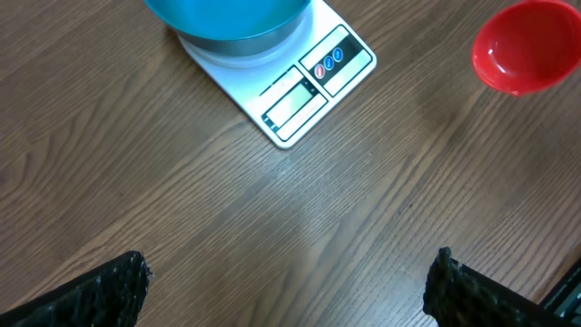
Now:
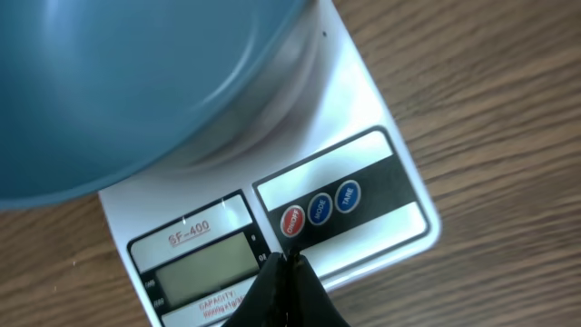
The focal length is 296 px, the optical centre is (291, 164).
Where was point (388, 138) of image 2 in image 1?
[345, 28]
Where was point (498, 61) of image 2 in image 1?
out of view
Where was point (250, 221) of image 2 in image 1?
[302, 76]
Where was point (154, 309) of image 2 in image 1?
[272, 130]
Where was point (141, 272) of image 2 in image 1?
[261, 115]
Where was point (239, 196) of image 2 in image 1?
[294, 67]
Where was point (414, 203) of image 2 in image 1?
[363, 50]
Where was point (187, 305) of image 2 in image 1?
[286, 123]
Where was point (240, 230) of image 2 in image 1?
[299, 82]
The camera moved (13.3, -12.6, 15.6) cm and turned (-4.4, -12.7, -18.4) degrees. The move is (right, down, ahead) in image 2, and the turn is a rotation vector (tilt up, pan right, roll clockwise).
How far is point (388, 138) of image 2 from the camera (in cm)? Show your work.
In image 1: (345, 28)
Lens distortion: small
Without the rotation = (345, 28) rotated by (4.4, 12.7, 18.4) degrees = (470, 25)
Shift in y = 25 - 138 = -113 px
Pixels from centre = 25 - 164 = -139 px
Depth = (focal length * move down - pixels from centre * move ahead) / shift = (296 * (-12.6) - (-139) * 15.6) / (-113) = (-3729.6 - (-2168.4)) / (-113) = -1561.2 / (-113) = 13.8 cm
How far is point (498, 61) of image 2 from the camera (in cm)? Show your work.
In image 1: out of view, so can't triangulate
Depth by eye ≈ 15.2 cm
